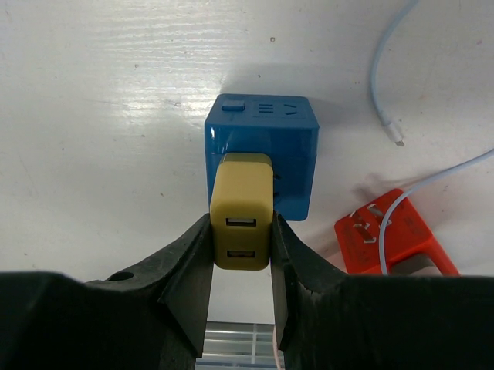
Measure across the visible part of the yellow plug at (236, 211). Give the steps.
True size ≈ 2.6 cm
Edges: (210, 211), (272, 211)
Size in pixels = 272 − 210 = 62 px
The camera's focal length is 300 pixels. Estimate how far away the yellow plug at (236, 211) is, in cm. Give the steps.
Distance from the camera = focal length × true size / size in pixels = 300 × 2.6 / 62 = 12.6 cm
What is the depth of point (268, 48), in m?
0.183
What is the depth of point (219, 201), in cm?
12.4
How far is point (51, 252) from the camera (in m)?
0.281
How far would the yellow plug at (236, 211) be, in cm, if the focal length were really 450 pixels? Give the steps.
Distance from the camera = focal length × true size / size in pixels = 450 × 2.6 / 62 = 18.9 cm
